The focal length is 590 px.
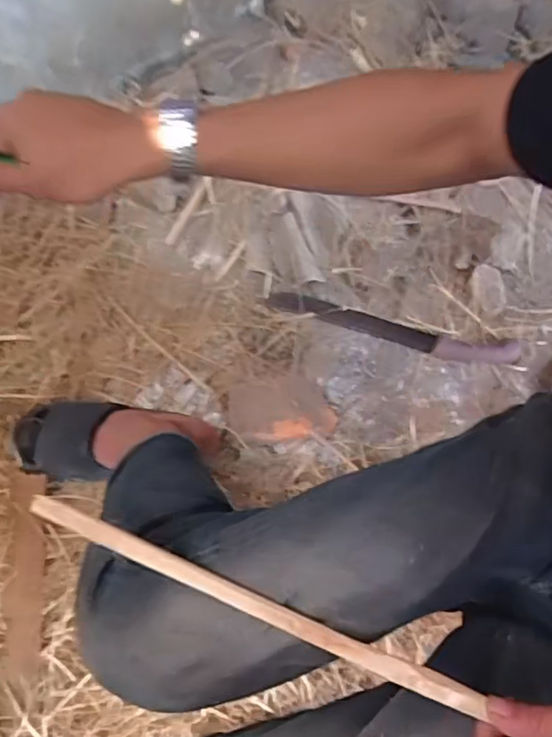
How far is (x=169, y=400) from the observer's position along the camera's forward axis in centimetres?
93.5

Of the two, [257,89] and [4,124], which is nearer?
[4,124]

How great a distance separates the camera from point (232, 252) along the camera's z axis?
3.370ft

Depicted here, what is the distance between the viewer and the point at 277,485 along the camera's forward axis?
85.8 centimetres

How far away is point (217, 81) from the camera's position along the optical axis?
3.845 ft

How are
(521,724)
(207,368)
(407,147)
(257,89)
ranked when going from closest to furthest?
(521,724) < (407,147) < (207,368) < (257,89)

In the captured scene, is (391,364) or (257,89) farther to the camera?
(257,89)

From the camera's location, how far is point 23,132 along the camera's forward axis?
0.461 meters

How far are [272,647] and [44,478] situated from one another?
23.86 inches

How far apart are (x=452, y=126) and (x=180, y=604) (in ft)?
1.223

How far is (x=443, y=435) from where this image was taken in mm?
866

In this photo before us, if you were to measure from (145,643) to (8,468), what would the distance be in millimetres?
588

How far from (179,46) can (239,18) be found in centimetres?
12.8

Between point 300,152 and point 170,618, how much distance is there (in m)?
0.341

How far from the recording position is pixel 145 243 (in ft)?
3.404

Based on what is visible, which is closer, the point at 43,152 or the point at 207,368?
the point at 43,152

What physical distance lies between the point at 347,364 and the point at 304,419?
128mm

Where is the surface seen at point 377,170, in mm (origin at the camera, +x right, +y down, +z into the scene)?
(79, -148, 463)

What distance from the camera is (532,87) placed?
1.247ft

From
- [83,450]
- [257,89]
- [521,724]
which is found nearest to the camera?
[521,724]

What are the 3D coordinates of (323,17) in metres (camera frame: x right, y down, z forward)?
(0.095, -0.650, 1.180)

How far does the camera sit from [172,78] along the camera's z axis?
114.3 cm

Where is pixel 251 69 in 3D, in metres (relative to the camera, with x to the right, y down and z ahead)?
(-0.039, -0.551, 1.180)
